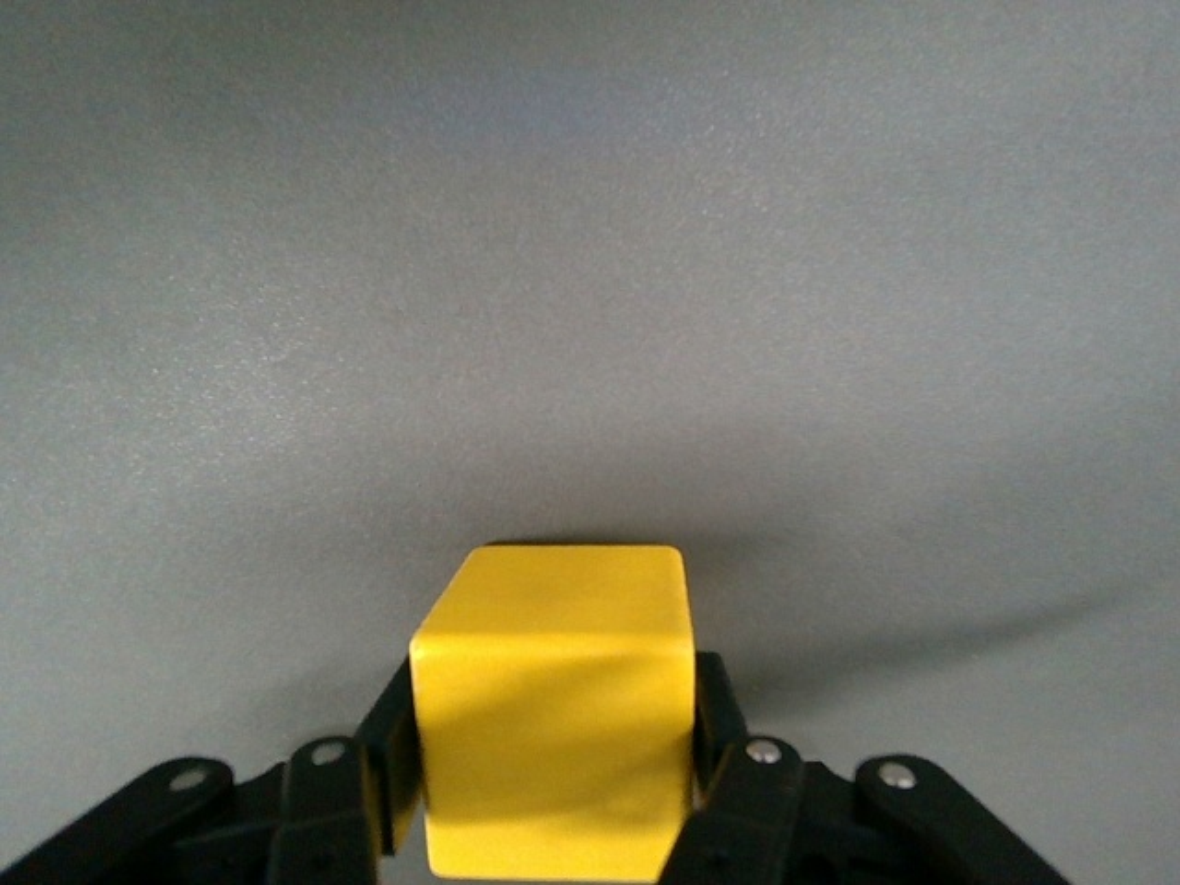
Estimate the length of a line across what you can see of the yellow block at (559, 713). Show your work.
Physical size ≈ 4.9 cm
Opposite edges: (415, 713), (692, 713)
Size in pixels = 692 − 415 = 277 px
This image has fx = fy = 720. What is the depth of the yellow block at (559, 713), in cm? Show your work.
Depth = focal length × physical size ÷ size in pixels = 720 × 4.9 ÷ 277 = 12.7 cm
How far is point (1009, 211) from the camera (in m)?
0.150
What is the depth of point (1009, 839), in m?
0.092
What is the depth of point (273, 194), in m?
0.158
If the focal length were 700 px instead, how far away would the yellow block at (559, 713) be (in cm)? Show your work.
Depth = focal length × physical size ÷ size in pixels = 700 × 4.9 ÷ 277 = 12.4 cm
